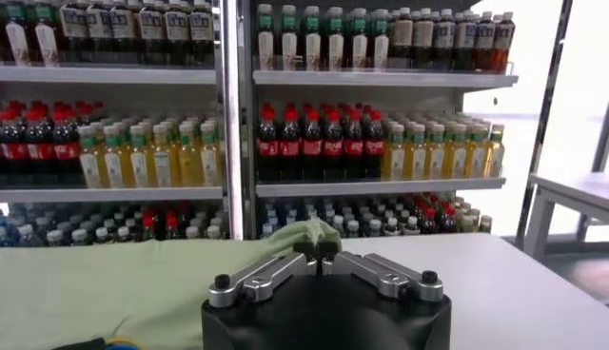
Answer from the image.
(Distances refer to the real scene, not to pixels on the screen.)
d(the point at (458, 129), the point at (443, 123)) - 7.2 centimetres
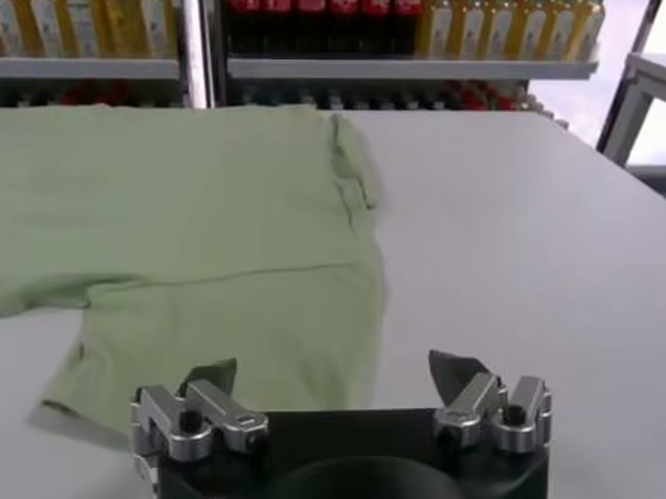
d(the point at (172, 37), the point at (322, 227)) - 83.5 centimetres
